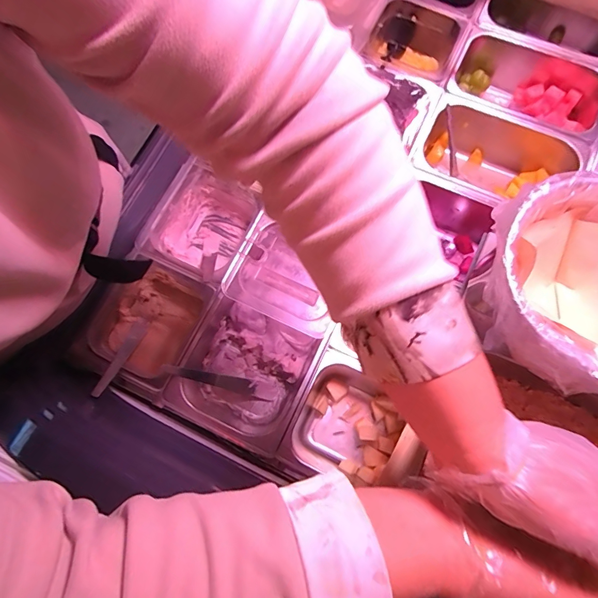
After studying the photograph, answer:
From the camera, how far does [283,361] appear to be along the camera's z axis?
598 mm

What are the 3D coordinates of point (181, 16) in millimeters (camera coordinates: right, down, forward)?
(-51, -124, 168)

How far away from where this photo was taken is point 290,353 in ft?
1.976

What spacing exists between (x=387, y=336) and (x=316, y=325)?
321 mm

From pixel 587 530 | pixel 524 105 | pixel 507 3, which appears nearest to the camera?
pixel 587 530

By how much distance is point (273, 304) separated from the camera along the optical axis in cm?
57.3

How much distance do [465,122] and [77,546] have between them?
2.520 ft

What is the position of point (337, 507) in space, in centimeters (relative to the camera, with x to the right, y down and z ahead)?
(2.4, 13.1, 24.1)

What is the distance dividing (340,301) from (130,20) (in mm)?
173

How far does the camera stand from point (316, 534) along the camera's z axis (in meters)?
0.227

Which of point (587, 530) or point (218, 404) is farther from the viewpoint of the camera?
point (218, 404)

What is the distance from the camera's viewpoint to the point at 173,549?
21.6cm

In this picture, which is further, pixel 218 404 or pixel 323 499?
pixel 218 404

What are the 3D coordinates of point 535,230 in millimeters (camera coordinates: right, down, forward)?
(205, -60, 333)

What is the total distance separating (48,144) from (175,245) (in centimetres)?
40.9

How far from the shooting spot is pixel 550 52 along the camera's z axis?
0.688 meters

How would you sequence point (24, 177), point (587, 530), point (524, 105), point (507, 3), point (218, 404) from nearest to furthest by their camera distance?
point (587, 530)
point (24, 177)
point (218, 404)
point (524, 105)
point (507, 3)

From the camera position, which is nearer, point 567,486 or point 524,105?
point 567,486

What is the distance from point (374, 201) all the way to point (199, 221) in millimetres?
544

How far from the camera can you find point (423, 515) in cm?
24.8

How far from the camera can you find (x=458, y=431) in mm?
219

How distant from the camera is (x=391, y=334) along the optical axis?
22.8 centimetres

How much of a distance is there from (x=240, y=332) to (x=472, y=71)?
0.668 metres
